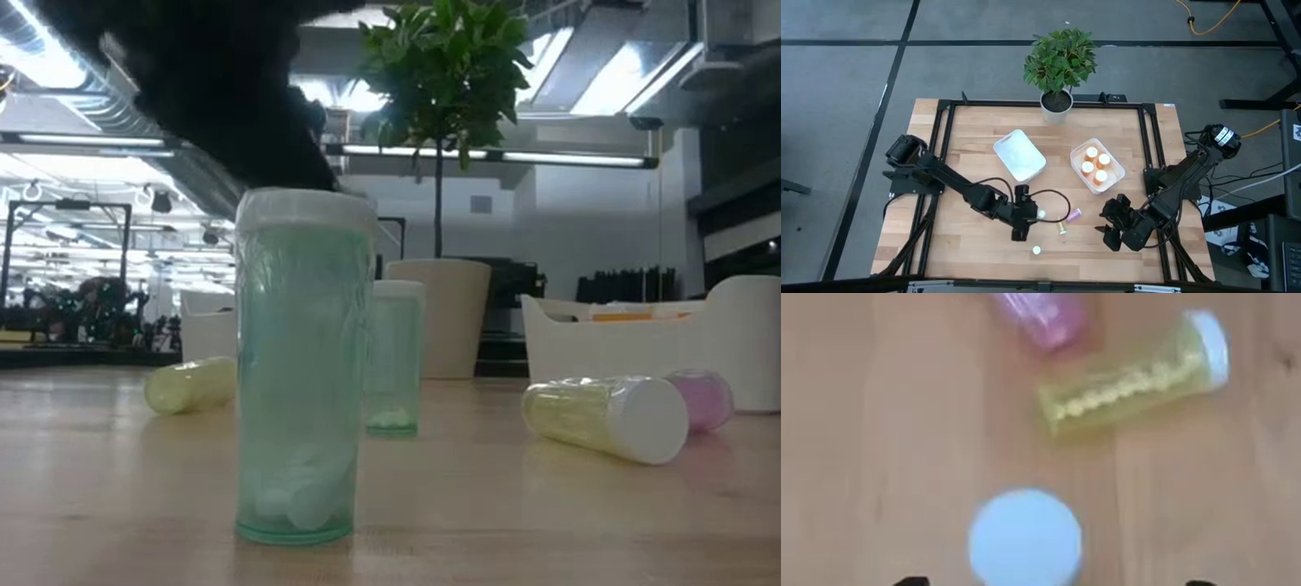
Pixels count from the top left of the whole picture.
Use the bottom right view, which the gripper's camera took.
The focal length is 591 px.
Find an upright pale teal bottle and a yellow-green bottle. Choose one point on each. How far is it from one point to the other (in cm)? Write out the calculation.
Upright pale teal bottle: pixel (1027, 555), depth ≈ 13.4 cm
Yellow-green bottle: pixel (1132, 380), depth ≈ 20.0 cm
Offset in the image plane ≈ 6.6 cm
Depth offset = 20.0 - 13.4 = 6.6 cm
Distance = sqrt(offset in the image plane^2 + depth offset^2) = sqrt(6.6^2 + 6.6^2) = 9.3 cm
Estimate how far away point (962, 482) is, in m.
0.21
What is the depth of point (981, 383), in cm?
22.3
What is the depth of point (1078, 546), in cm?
13.4
